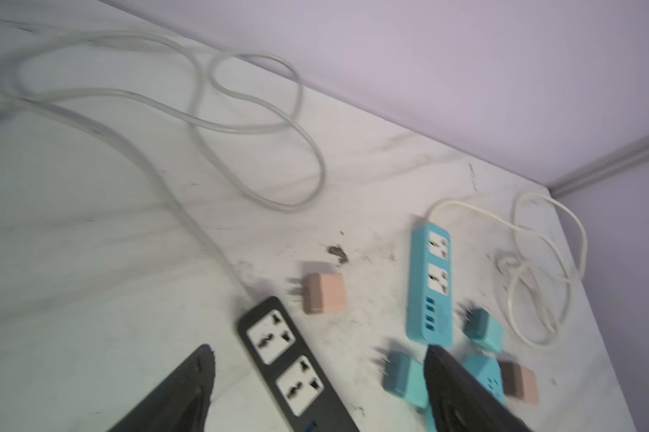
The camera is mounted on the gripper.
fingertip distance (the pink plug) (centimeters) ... 19.0
